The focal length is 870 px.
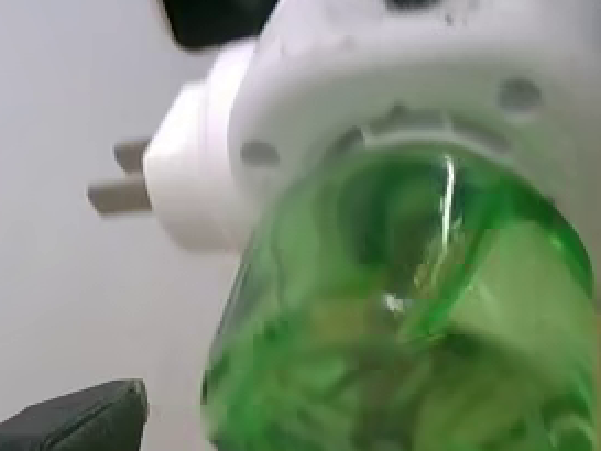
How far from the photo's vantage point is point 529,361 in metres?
0.085

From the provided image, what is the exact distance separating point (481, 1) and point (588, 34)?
0.014m

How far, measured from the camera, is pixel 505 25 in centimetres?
10.3

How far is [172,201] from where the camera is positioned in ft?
0.455

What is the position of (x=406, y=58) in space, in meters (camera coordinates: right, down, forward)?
(0.013, -0.020, 0.105)

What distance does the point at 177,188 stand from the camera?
0.138 meters

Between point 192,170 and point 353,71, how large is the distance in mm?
38

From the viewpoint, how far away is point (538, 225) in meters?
0.099

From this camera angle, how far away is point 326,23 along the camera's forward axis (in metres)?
0.111

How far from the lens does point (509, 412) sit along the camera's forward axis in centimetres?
8.8

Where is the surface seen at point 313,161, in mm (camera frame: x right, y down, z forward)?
(2, -8, 113)

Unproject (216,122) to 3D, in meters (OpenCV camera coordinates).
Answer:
(-0.012, -0.015, 0.135)

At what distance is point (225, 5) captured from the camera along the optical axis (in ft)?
0.719

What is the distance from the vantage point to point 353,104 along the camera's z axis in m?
0.109
